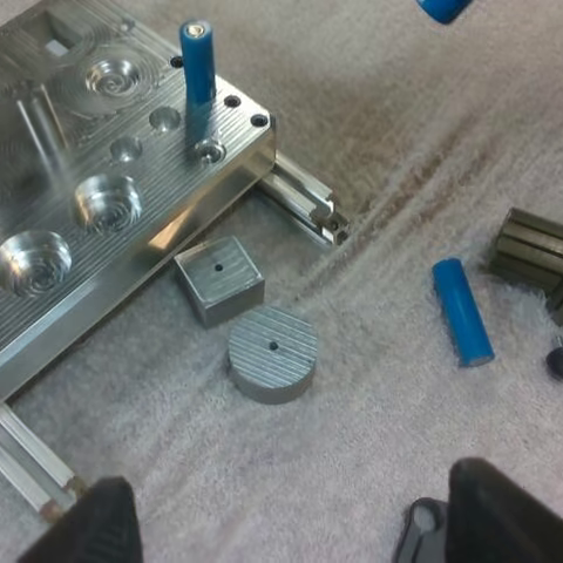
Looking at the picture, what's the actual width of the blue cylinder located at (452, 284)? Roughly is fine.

2 centimetres

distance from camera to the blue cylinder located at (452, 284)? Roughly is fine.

42 centimetres

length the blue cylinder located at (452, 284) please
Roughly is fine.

7 centimetres

